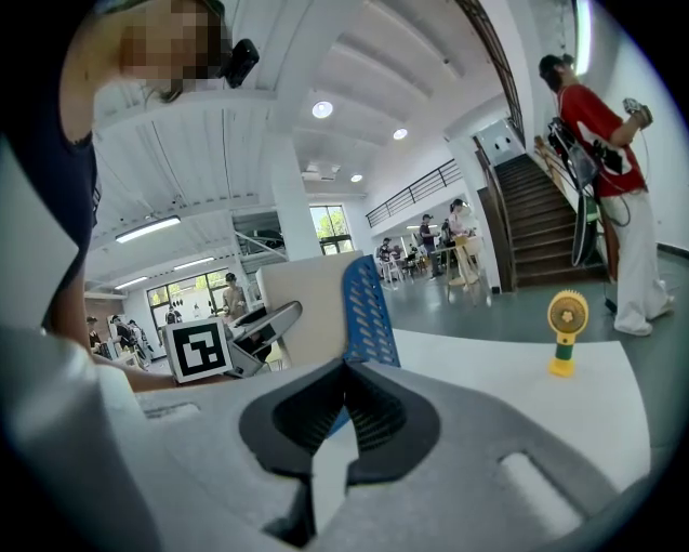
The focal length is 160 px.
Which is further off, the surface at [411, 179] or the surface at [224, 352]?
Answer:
That would be the surface at [411, 179].
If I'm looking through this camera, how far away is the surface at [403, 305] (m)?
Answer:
Somewhere near 2.79 metres.
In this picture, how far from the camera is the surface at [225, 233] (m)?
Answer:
Somewhere near 3.64 metres.
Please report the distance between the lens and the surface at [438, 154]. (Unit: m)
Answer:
4.69 metres, roughly.
